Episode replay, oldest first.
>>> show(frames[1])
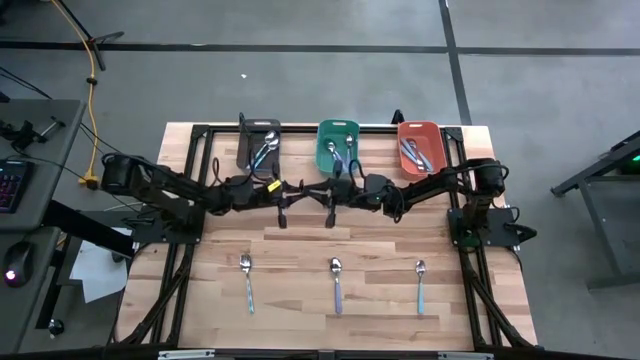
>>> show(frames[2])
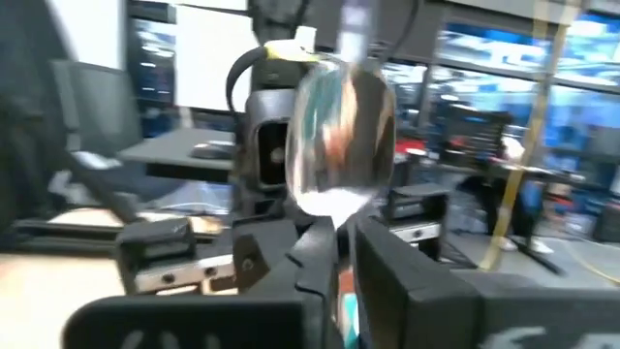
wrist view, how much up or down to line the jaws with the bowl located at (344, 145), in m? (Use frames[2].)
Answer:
up 0.021
